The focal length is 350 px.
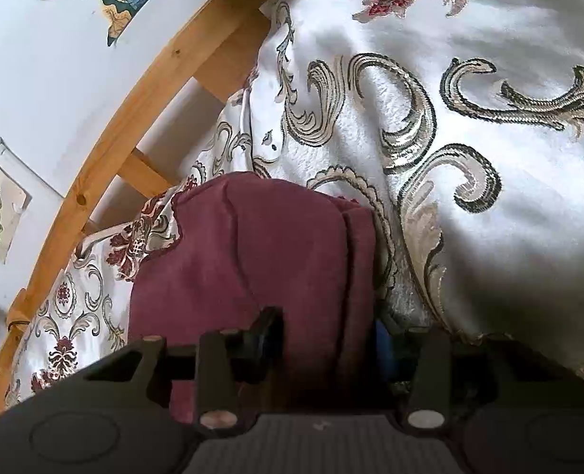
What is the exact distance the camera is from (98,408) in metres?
0.06

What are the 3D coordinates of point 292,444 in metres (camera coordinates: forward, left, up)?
(0.051, 0.001, -0.034)

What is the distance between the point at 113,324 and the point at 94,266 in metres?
0.11

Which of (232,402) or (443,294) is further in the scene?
(443,294)

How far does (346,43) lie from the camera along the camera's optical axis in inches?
7.00

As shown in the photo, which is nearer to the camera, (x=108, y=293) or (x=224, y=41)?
(x=224, y=41)

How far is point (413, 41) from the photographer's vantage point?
14.3 centimetres

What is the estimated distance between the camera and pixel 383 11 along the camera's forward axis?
15.4 cm

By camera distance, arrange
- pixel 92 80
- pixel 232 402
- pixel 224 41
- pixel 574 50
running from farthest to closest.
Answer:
1. pixel 92 80
2. pixel 224 41
3. pixel 574 50
4. pixel 232 402

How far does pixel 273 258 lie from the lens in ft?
0.51

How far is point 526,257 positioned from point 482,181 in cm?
3.3

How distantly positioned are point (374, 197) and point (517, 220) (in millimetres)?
86

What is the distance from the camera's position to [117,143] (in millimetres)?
459

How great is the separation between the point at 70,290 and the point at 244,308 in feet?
1.69

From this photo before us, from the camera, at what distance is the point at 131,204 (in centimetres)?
54.2

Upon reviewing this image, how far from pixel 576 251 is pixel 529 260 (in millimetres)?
15

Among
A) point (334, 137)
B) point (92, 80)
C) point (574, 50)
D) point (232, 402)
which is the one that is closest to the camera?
point (232, 402)

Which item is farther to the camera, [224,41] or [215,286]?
[224,41]

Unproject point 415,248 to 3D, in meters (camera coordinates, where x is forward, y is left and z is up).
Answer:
(0.129, -0.047, -0.005)

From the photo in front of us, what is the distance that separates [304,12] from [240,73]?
0.20 m

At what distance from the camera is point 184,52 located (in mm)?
392

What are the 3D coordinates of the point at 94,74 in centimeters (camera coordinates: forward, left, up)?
(45.8, 32.0, 25.5)

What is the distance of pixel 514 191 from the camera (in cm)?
9.4
